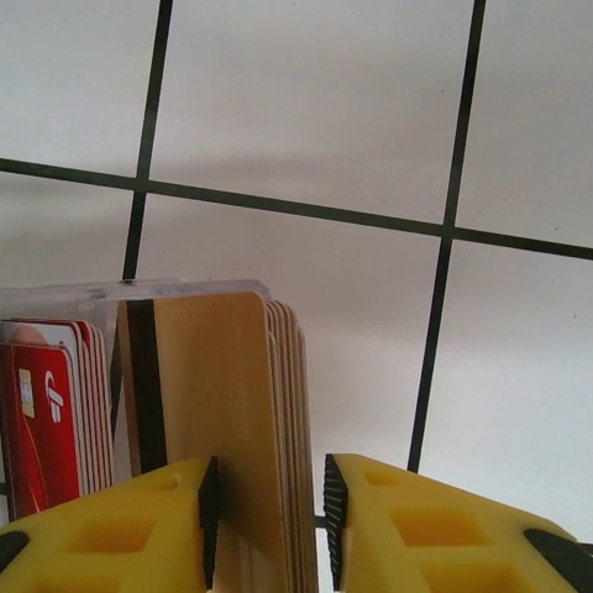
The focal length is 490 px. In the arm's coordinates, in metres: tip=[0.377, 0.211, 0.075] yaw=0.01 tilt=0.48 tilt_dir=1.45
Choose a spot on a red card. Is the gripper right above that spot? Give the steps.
Red card: at (33, 373)
Spot straight below the gripper: (272, 478)
Offset right in the picture ≈ -0.049 m
Offset up in the picture ≈ 0.020 m
Picture right, in the arm's axes = (cos(yaw), sin(yaw)) = (cos(0.01), sin(0.01)) = (1.000, 0.010)
Picture up, in the arm's axes = (-sin(yaw), cos(yaw)) = (-0.010, 1.000)
Move = offset right × picture right + offset up × picture up = -0.049 × (1.000, 0.010) + 0.020 × (-0.010, 1.000) = (-0.049, 0.020) m
New position = tip + move = (0.377, 0.211) + (-0.049, 0.020) = (0.328, 0.231) m
Length of the move = √((-0.049)² + 0.020²) = 0.053 m
Lined up (within 0.02 m)? 0.053 ≥ 0.02, so no
